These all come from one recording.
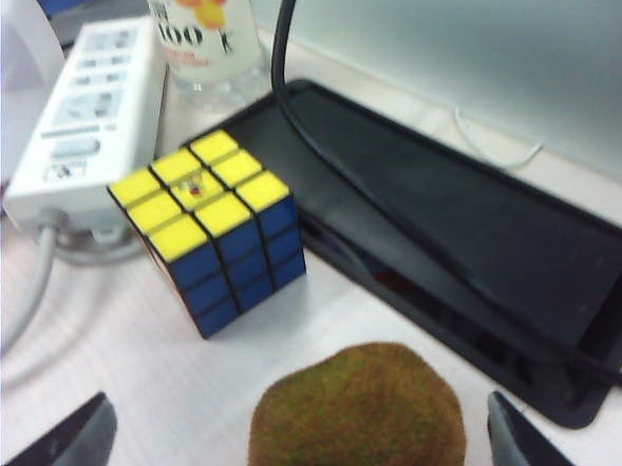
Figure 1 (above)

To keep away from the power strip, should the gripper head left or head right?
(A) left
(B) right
B
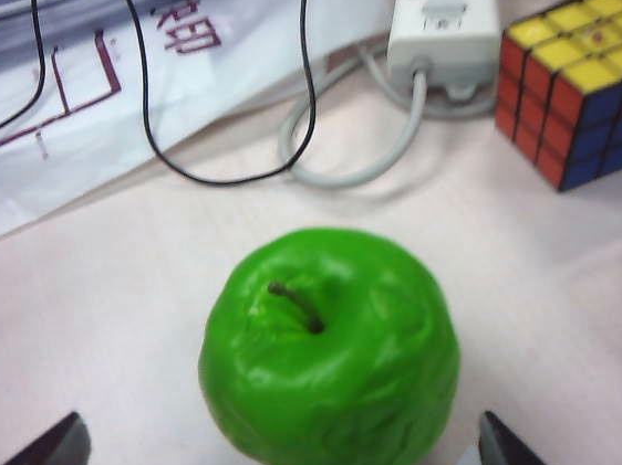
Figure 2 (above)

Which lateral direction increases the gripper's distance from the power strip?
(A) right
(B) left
B
